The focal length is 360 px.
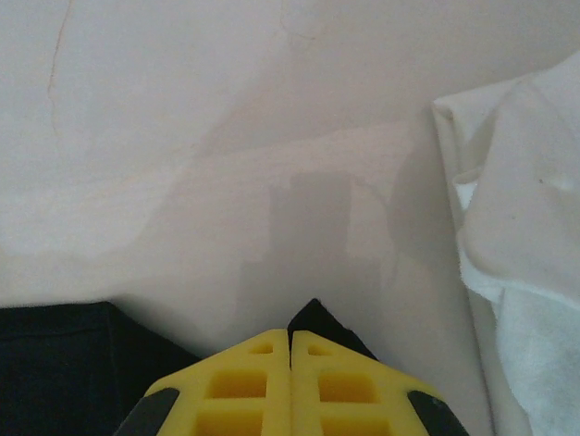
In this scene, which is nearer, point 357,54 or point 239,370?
point 239,370

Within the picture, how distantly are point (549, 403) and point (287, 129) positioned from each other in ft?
0.367

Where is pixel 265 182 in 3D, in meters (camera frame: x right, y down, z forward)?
(-0.009, -0.013, 0.132)

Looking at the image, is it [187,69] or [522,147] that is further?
[187,69]

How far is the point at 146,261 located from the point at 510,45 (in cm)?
15.1

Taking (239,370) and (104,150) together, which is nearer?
(239,370)

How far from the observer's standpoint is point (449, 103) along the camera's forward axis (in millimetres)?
121

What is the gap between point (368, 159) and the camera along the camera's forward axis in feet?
0.426

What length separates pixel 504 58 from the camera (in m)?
0.126

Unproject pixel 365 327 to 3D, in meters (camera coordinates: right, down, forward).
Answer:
(0.028, 0.040, 0.132)

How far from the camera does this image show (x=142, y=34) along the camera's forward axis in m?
0.132

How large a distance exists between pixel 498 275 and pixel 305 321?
2.52 inches

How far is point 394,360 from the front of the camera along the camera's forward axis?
0.433ft

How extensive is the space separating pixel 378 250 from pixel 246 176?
0.055m

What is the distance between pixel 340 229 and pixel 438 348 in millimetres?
56

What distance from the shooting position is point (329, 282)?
0.132 metres

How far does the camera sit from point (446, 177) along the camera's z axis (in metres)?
0.127

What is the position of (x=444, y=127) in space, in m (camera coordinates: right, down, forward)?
(0.053, -0.031, 0.124)

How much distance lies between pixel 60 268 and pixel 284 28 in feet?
0.402

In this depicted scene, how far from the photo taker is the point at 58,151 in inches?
5.33

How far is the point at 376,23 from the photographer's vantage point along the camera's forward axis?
128 millimetres
